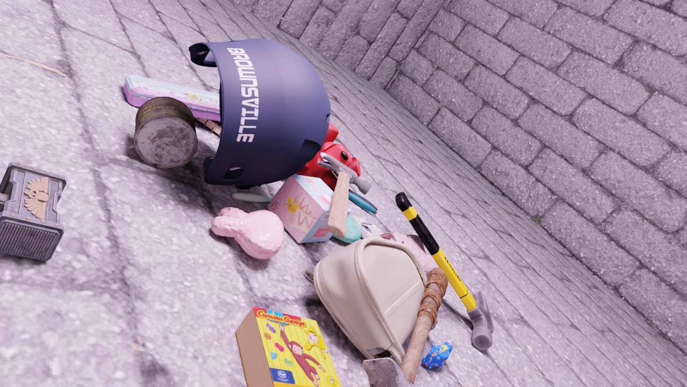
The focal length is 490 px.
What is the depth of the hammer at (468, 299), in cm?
95.9
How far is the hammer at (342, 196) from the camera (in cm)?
85.9
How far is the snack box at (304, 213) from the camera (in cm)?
85.9
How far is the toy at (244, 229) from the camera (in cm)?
71.4
